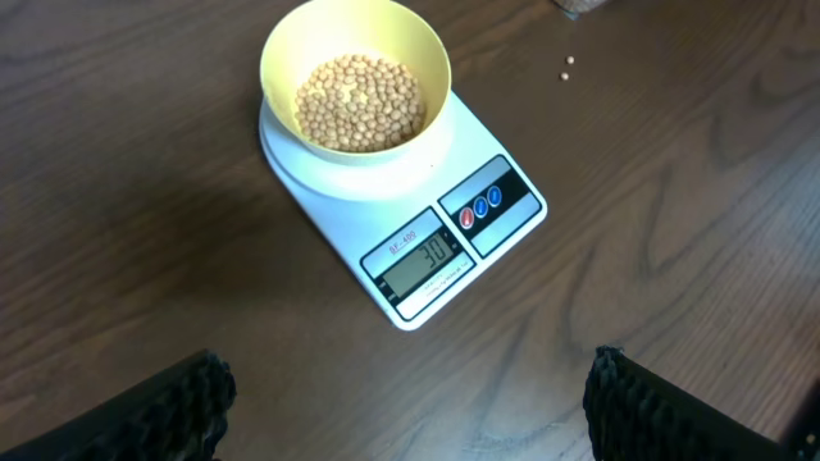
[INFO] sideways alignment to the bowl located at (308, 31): 71 mm left
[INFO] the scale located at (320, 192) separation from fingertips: 216 mm
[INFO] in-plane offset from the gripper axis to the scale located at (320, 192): 65 mm left, 32 mm down
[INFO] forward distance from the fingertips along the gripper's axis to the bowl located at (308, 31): 238 mm
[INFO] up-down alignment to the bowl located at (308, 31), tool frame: 70 mm up
